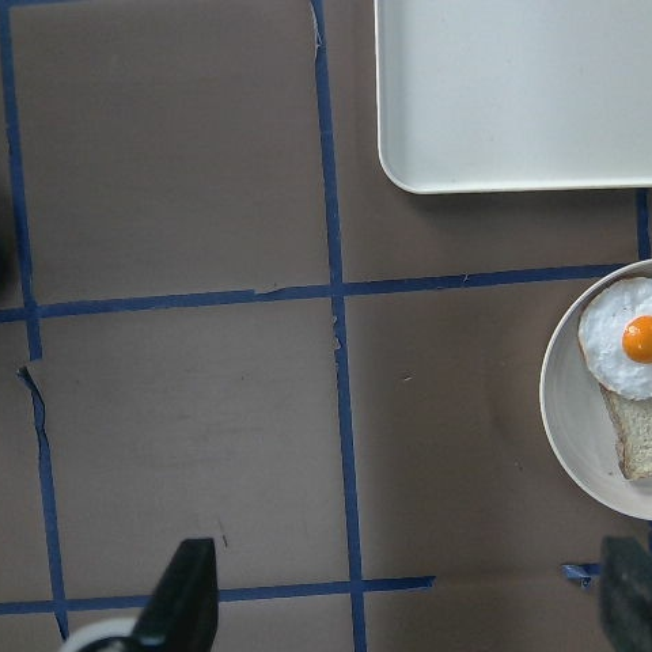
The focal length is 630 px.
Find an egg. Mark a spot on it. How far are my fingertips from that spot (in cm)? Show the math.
Where the fingertips would meet: at (403, 554), depth ≈ 16.0 cm
Egg: at (641, 333), depth ≈ 45.4 cm
Ahead = object depth - fingertip depth = 45.4 - 16.0 = 29.4 cm
Right of the fingertips ≈ 19.5 cm
Down from the fingertips ≈ -5.4 cm
Distance = √(ahead² + right² + down²) = √(29.4² + 19.5² + (-5.4)²) = 35.7 cm
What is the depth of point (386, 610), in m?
0.504
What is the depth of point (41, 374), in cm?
49.4
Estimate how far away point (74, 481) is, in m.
0.499
